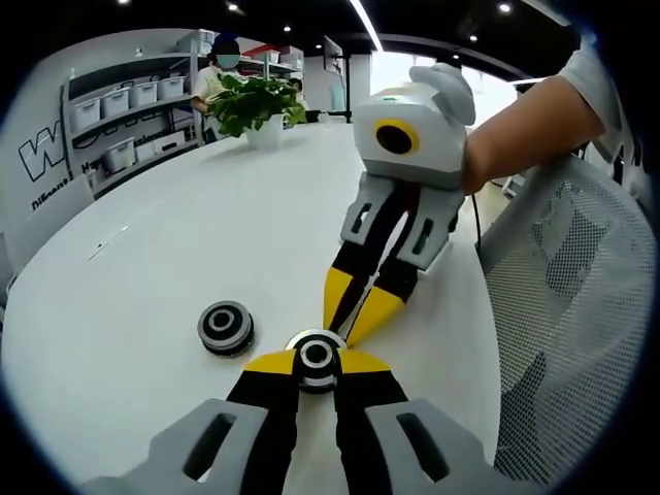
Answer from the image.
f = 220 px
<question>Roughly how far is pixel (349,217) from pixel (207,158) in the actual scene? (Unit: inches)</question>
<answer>About 29.7 in</answer>
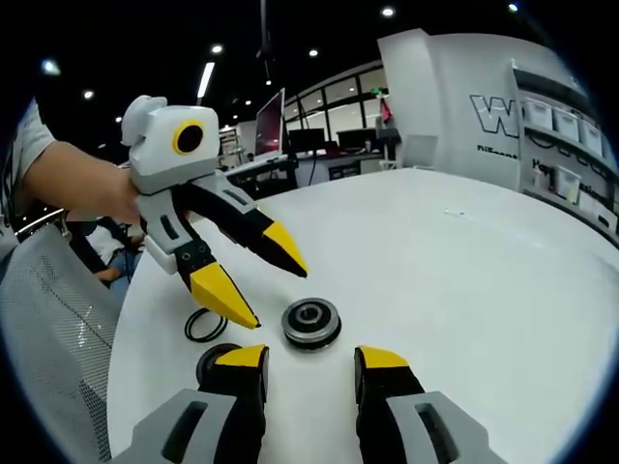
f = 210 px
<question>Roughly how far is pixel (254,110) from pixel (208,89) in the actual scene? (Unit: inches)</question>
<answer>About 63.7 in</answer>
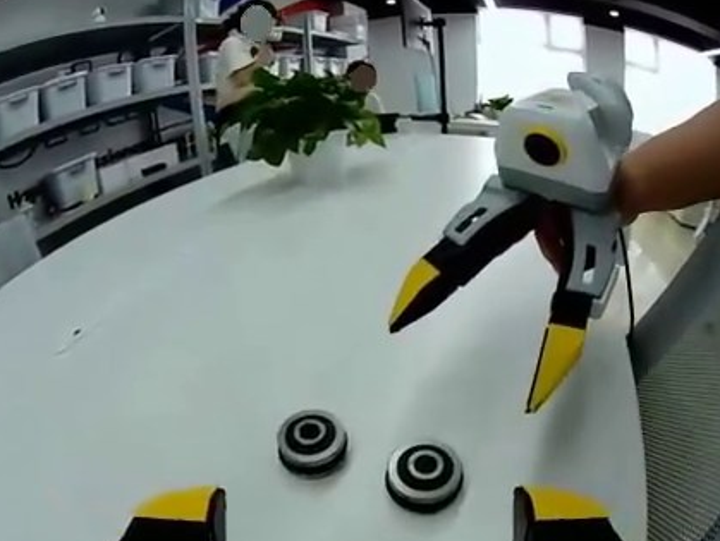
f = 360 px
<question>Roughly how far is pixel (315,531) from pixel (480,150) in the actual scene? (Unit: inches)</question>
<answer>About 51.9 in</answer>
